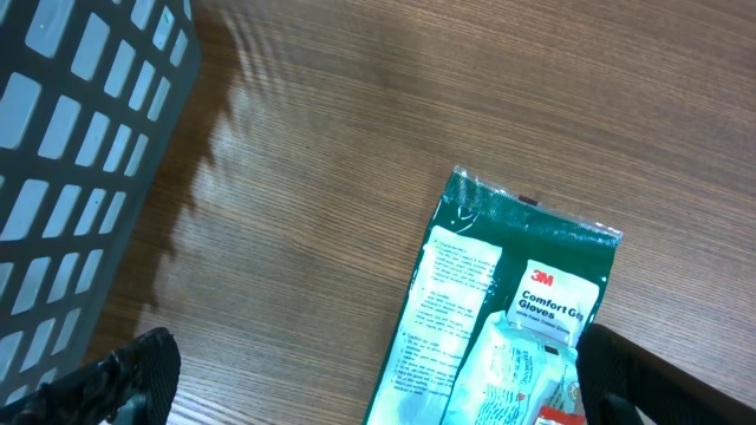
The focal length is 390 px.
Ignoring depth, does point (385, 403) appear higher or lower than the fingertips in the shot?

lower

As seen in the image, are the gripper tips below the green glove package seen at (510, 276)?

yes

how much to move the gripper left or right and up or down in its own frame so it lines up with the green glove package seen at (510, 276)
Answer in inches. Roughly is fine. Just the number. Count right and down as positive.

[4, 3]

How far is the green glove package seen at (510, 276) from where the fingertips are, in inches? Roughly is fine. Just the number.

8

